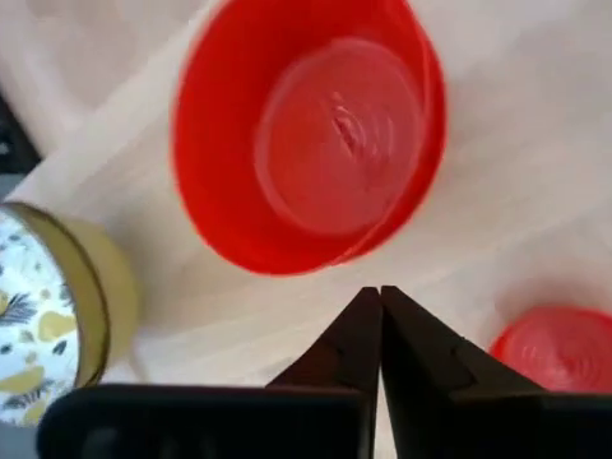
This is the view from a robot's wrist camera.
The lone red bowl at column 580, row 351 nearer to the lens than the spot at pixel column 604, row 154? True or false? False
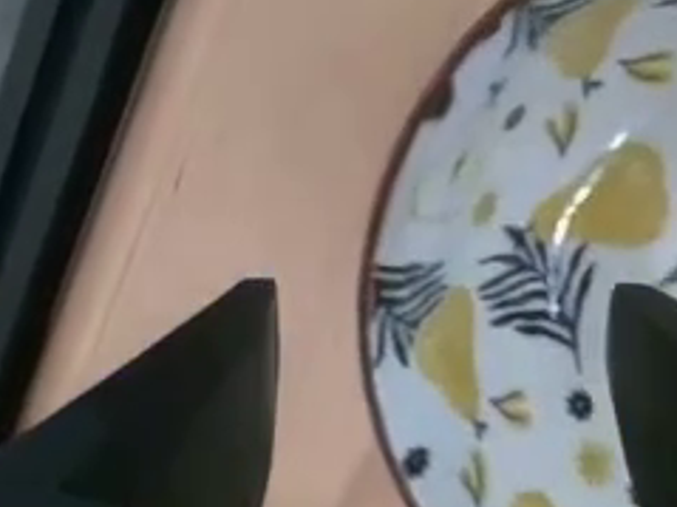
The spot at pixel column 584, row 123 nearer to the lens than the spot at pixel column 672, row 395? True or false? False
